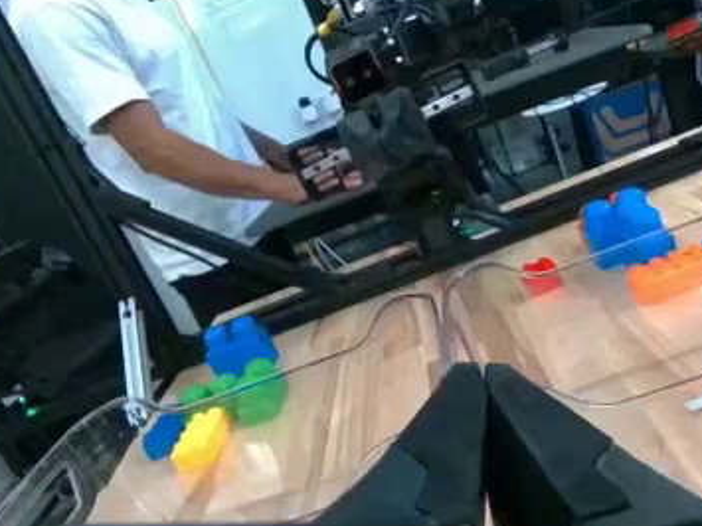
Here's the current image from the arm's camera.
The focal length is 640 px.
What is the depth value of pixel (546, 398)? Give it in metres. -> Maybe 0.09 metres.
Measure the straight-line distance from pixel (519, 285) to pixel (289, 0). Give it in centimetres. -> Straight line: 329 centimetres.
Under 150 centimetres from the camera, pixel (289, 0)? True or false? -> false
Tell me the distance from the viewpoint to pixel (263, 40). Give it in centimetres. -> Around 359 centimetres.
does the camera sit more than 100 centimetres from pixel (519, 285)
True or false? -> false
